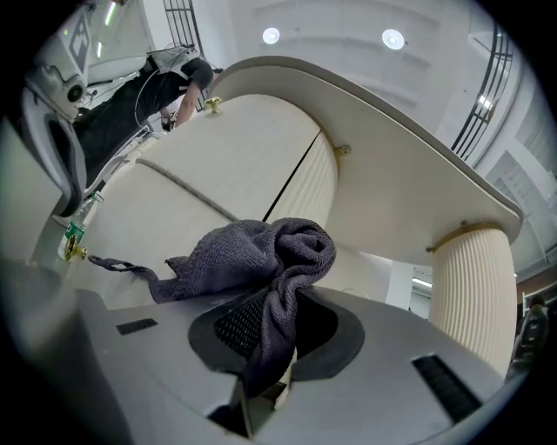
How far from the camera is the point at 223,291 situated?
0.082 metres

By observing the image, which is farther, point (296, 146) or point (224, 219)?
point (296, 146)

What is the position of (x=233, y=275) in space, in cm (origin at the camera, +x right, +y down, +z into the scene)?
(-3.0, 3.7, 8.2)

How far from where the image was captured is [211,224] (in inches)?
3.62

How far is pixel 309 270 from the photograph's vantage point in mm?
94

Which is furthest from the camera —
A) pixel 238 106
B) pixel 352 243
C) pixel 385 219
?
pixel 352 243

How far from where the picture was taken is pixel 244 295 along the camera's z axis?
7.6 centimetres

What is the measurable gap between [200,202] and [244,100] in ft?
0.604

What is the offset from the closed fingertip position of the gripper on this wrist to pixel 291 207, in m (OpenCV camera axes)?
(0.022, -0.067, 0.033)

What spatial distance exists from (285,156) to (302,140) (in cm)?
5.1

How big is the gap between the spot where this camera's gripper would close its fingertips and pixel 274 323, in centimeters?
3.6

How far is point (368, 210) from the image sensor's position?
1.088 feet

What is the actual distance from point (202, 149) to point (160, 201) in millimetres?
60

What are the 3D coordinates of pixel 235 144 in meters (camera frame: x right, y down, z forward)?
(-0.042, -0.075, 0.117)

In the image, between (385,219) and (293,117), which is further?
(385,219)

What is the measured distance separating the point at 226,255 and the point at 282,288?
0.148 ft

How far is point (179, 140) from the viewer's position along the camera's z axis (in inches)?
4.15

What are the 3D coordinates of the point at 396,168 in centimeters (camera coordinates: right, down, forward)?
(24.2, -10.7, 20.4)

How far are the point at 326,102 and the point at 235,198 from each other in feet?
0.771

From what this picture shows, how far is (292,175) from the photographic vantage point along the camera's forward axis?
141 millimetres

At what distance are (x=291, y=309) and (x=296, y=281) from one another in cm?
2.0

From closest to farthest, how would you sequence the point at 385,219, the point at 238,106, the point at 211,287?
the point at 211,287
the point at 238,106
the point at 385,219

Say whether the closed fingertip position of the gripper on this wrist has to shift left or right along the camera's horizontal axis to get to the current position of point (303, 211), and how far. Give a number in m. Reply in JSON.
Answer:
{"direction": "right", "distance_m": 0.037}

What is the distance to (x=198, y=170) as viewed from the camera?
0.314 feet

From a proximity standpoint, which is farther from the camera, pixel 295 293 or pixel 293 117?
pixel 293 117

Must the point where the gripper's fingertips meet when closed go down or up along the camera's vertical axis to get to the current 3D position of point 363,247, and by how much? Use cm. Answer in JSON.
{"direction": "down", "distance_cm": 5.9}

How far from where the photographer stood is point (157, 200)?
0.263 ft
